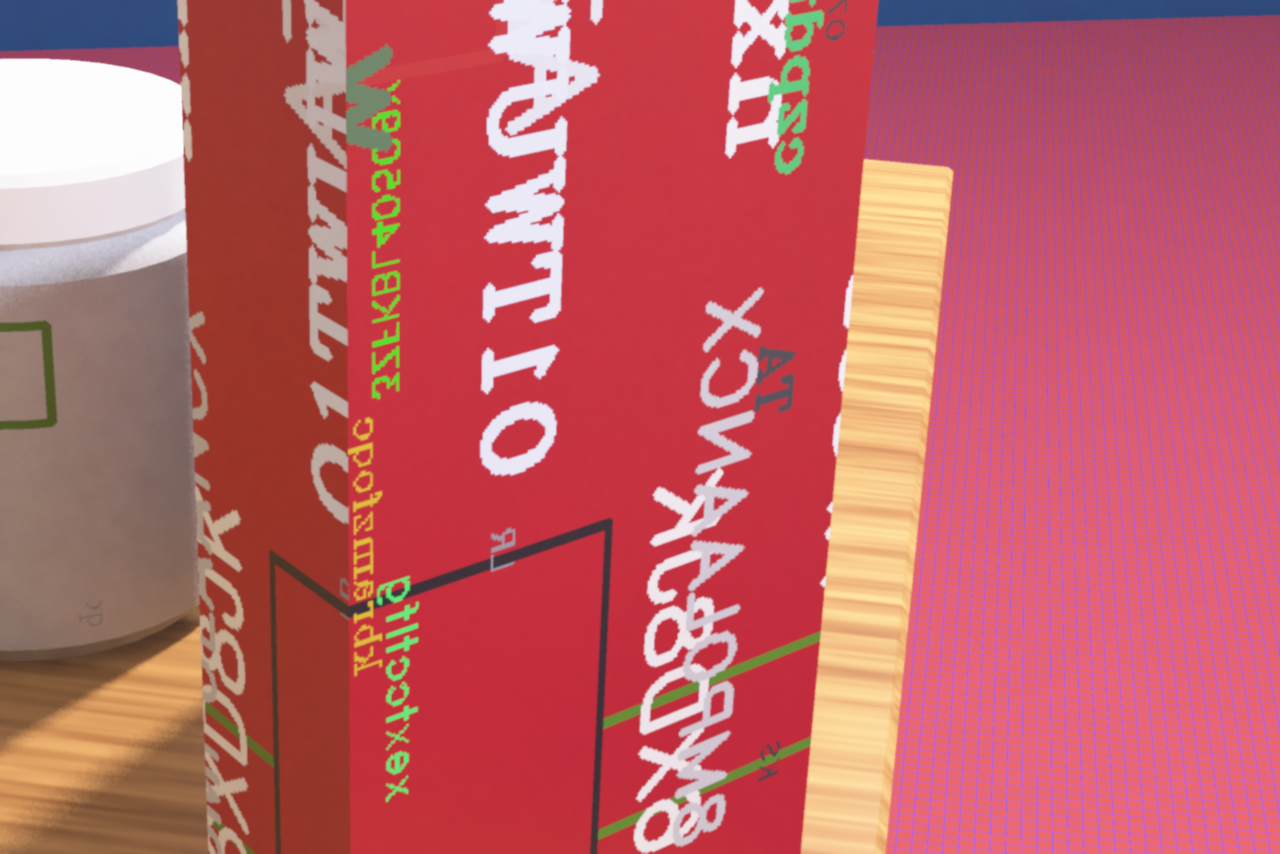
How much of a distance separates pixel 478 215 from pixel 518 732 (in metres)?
0.082

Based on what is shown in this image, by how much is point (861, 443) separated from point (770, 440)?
0.238 metres

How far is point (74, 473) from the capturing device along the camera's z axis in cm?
46.1

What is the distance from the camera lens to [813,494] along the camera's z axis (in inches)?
14.61

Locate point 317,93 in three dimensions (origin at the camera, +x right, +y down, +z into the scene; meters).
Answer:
(-0.040, -0.041, 0.291)

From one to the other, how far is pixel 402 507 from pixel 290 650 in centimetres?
3.1

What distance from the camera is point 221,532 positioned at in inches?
13.37

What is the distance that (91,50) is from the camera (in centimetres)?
388.8

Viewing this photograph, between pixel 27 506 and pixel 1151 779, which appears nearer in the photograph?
pixel 27 506

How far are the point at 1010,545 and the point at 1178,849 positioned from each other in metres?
0.536

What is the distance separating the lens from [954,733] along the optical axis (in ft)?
6.928

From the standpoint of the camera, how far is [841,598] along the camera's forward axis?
1.711ft

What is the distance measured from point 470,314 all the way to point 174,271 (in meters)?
0.164

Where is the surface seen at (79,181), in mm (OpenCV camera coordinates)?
(-104, -46, 441)

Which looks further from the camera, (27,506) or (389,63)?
(27,506)

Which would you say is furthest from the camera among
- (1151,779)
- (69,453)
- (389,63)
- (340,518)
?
(1151,779)

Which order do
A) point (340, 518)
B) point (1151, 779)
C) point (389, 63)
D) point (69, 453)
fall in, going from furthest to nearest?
point (1151, 779)
point (69, 453)
point (340, 518)
point (389, 63)

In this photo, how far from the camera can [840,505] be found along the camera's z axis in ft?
1.847

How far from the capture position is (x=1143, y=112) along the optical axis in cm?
385.0

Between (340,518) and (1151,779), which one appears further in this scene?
(1151,779)

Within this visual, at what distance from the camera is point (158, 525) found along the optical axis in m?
0.477

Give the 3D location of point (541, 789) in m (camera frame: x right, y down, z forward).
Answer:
(-0.015, 0.054, 0.354)

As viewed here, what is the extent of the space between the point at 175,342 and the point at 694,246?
16.4 cm
